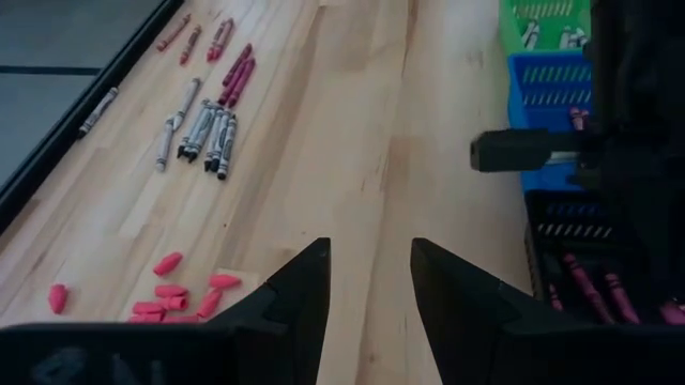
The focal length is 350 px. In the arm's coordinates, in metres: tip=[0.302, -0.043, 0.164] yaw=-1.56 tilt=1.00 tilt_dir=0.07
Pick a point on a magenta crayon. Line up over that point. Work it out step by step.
Magenta crayon: at (583, 282)
Where the gripper would land: (385, 367)
Offset right in the image ~ 0.149 m
Offset up in the image ~ 0.050 m
Image right, in the arm's axes = (cos(yaw), sin(yaw)) = (cos(-1.56), sin(-1.56)) = (0.011, -1.000)
Image up, in the arm's axes = (-sin(yaw), cos(yaw)) = (1.000, 0.011)
Move = offset right * image right + offset up * image up = 0.149 * (0.011, -1.000) + 0.050 * (1.000, 0.011) = (0.052, -0.148) m
Goal = tip + move = (0.302, -0.043) + (0.052, -0.148) = (0.354, -0.191) m
Distance to move = sqrt(0.052**2 + (-0.148)**2) = 0.157 m
Lined up already (within 0.02 m)? 0.157 >= 0.02, so no
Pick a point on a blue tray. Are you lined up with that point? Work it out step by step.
Blue tray: at (550, 89)
Where the gripper would land: (385, 367)
Offset right in the image ~ 0.179 m
Offset up in the image ~ 0.234 m
Image right, in the arm's axes = (cos(yaw), sin(yaw)) = (cos(-1.56), sin(-1.56)) = (0.011, -1.000)
Image up, in the arm's axes = (-sin(yaw), cos(yaw)) = (1.000, 0.011)
Move = offset right * image right + offset up * image up = 0.179 * (0.011, -1.000) + 0.234 * (1.000, 0.011) = (0.236, -0.176) m
Goal = tip + move = (0.302, -0.043) + (0.236, -0.176) = (0.538, -0.219) m
Distance to move = sqrt(0.236**2 + (-0.176)**2) = 0.294 m
Lined up (within 0.02 m)? 0.294 >= 0.02, so no
